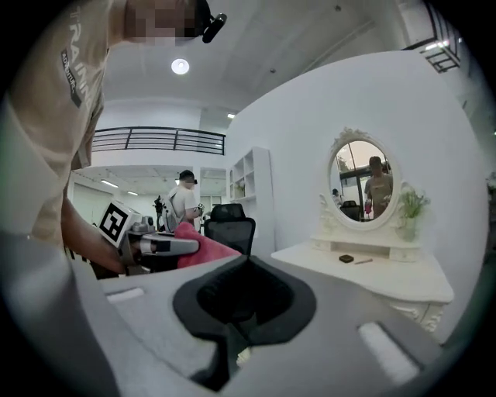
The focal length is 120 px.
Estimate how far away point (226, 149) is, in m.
3.482
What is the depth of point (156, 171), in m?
3.154
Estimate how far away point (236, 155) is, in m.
2.728
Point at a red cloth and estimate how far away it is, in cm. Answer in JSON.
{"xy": [211, 250], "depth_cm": 21.4}
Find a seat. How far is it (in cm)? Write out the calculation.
Position in the image: (228, 226)
Endpoints: (211, 215), (253, 235)
Size in pixels = sqrt((253 - 211)^2 + (235 - 215)^2) = 47 px
Actual size ≈ 47.8 cm
Depth = focal length * actual size / size in pixels = 120 * 47.8 / 47 = 122.0 cm
